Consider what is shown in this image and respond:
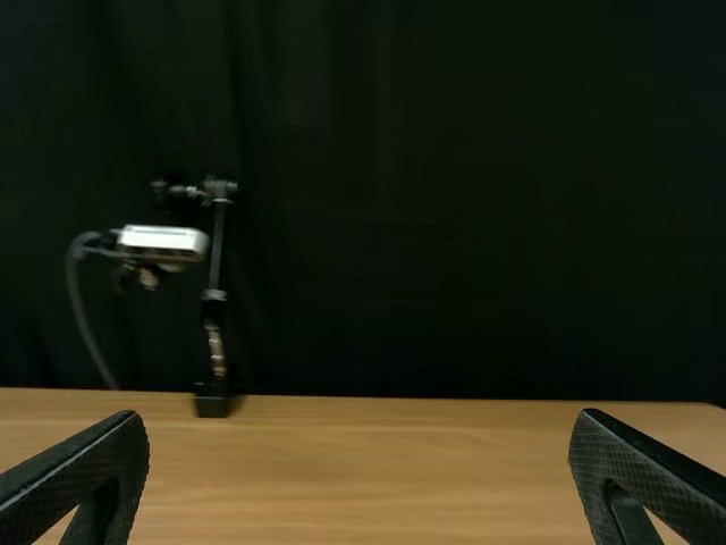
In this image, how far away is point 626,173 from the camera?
606 millimetres

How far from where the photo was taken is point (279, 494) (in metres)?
0.483

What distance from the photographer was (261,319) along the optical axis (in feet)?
2.453

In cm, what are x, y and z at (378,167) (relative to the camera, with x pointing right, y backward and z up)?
(3.3, -63.0, 15.3)

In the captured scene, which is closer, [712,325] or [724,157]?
[724,157]

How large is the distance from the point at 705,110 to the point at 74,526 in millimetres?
750

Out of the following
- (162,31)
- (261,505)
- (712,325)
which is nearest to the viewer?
(261,505)

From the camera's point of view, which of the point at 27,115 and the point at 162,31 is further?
the point at 27,115

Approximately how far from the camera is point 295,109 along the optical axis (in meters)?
0.608

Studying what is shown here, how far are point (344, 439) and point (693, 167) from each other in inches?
23.46

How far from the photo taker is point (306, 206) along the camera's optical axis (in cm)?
66.3

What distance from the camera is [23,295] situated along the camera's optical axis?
0.738 m

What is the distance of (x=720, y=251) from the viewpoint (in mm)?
637

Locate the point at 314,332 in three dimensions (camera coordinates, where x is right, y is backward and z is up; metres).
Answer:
(-0.069, -0.748, -0.097)

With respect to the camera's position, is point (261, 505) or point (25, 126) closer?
point (261, 505)

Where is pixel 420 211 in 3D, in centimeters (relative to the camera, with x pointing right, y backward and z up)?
(9.6, -65.2, 9.3)

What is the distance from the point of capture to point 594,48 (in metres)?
0.551

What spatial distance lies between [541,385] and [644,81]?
48.4 cm

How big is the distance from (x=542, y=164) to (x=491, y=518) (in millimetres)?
453

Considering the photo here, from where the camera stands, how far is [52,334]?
764mm

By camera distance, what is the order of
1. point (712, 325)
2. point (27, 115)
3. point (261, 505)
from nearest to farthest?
1. point (261, 505)
2. point (27, 115)
3. point (712, 325)

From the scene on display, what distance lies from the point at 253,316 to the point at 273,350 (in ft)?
0.238

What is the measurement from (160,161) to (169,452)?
40.6 centimetres
